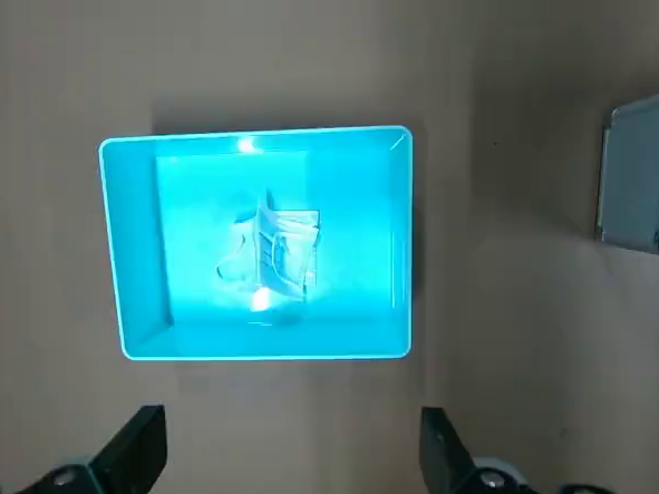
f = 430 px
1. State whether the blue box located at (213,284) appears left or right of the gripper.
left
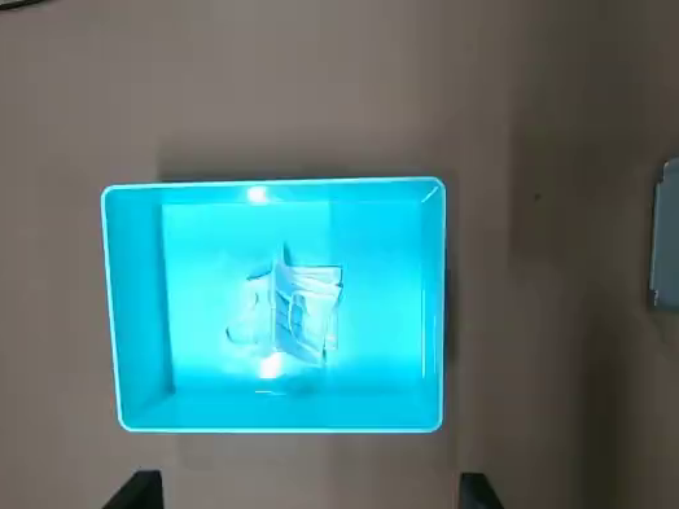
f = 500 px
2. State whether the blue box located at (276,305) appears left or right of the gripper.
left
